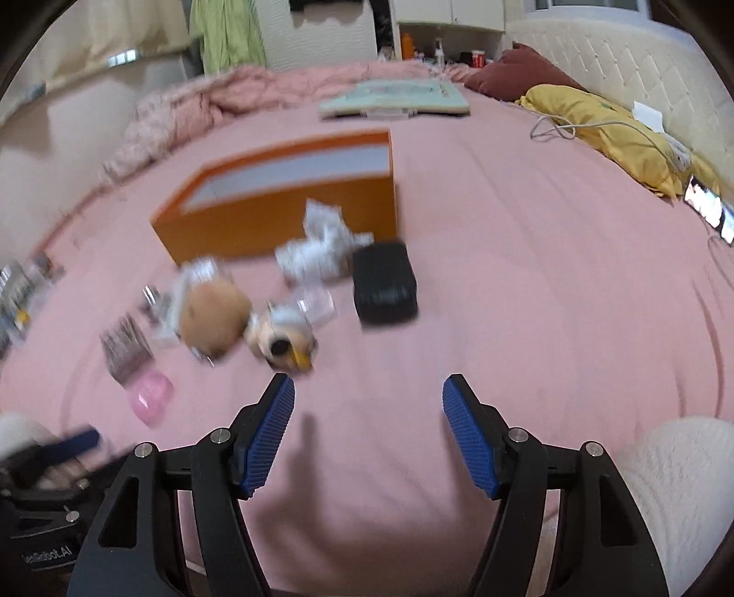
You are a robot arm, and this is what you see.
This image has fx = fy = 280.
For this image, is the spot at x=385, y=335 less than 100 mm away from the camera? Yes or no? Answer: no
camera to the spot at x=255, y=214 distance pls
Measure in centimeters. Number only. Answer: 21.5
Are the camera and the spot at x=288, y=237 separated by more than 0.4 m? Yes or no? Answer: no
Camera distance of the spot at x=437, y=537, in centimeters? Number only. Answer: 10.1
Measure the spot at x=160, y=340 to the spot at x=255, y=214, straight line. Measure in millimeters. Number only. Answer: 146
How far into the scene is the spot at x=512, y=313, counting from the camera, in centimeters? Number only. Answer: 18.2
